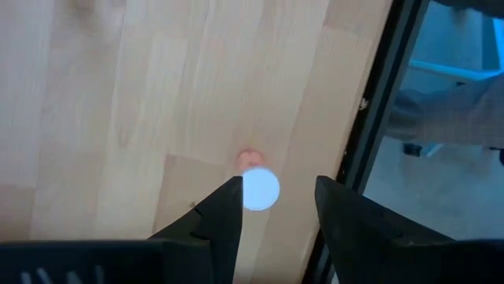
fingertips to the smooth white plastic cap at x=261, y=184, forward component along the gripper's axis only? 34 mm
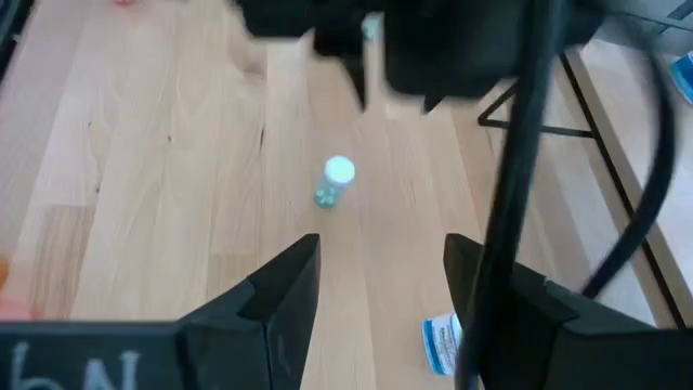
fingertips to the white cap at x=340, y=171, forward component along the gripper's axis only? 193 mm
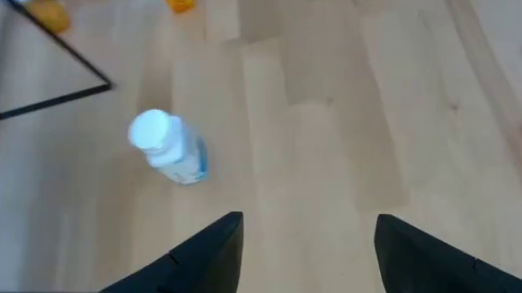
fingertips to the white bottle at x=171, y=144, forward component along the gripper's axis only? 201 mm
